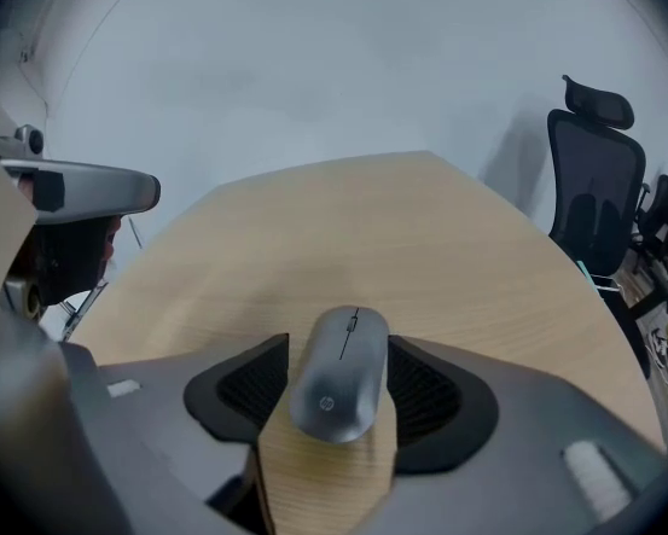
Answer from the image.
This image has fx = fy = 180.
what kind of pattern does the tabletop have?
a light wood grain
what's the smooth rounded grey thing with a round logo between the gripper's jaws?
a computer mouse
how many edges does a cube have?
a cube has 12 edges.
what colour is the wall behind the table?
the wall is white.
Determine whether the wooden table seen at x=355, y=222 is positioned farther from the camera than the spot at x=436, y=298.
Yep.
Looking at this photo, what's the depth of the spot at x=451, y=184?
32.9cm.
